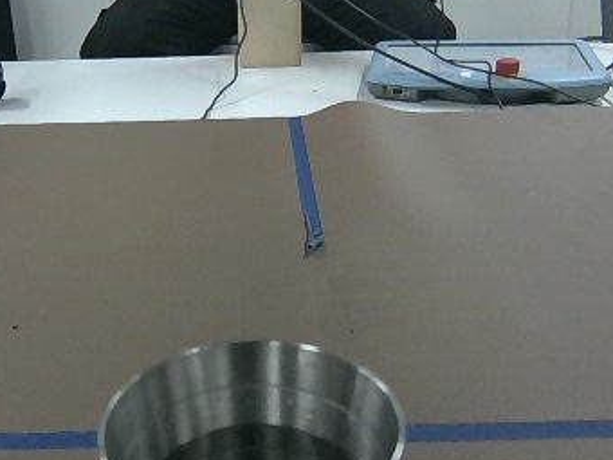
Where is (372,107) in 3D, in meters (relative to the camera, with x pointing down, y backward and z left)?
(-0.099, -0.682, -0.053)

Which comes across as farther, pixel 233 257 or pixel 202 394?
pixel 233 257

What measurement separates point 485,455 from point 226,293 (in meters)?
0.155

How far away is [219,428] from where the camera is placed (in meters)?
0.150

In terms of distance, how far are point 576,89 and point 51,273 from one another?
2.595 ft

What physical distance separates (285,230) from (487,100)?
639 millimetres

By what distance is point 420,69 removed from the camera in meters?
1.064

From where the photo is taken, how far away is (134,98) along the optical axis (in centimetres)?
111.0

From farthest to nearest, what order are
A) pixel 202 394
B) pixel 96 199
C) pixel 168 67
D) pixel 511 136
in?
pixel 168 67 → pixel 511 136 → pixel 96 199 → pixel 202 394

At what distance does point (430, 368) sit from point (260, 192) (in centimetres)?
21.1

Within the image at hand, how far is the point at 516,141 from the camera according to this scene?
2.026 ft

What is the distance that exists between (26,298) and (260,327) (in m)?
0.120

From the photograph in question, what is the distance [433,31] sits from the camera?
142.9 cm

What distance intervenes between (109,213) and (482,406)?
0.266 m

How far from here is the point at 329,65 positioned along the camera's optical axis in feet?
4.135

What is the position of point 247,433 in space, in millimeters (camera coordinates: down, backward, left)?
(37, -151, 11)

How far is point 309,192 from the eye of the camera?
530 mm

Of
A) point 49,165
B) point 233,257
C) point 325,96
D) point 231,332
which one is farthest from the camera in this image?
point 325,96

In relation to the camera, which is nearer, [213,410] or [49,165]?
[213,410]

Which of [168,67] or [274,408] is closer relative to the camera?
[274,408]

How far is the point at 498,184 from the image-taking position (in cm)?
54.1

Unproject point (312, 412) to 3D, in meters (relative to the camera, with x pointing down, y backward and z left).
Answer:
(0.032, -0.149, -0.001)

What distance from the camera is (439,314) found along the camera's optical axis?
0.394 metres
